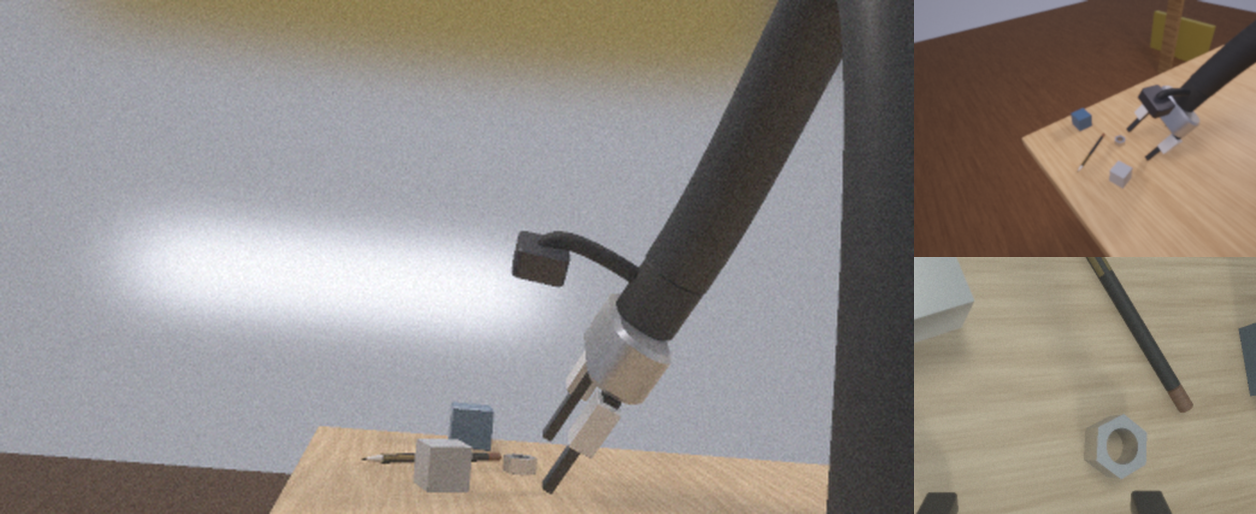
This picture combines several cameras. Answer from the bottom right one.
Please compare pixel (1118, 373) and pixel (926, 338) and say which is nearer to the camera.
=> pixel (926, 338)
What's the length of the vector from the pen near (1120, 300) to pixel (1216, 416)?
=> 8.6 centimeters
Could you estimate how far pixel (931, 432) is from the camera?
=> 15.7 centimeters
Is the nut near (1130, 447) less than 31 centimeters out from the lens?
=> yep
